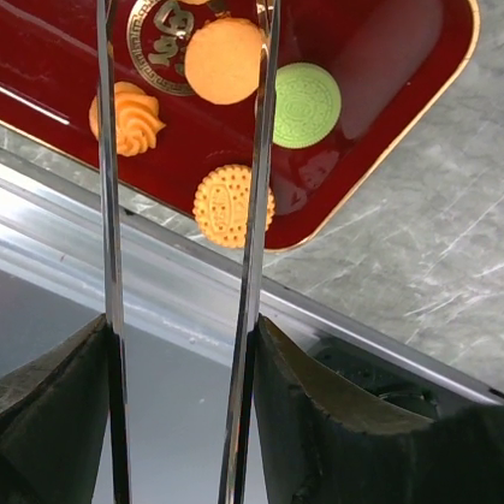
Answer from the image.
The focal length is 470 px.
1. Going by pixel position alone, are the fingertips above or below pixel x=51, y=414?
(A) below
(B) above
B
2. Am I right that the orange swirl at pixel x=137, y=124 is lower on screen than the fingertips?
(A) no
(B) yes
A
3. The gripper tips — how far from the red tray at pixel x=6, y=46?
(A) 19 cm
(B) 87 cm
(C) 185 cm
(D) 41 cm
A
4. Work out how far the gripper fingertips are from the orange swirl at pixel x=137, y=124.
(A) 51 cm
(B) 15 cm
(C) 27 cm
B
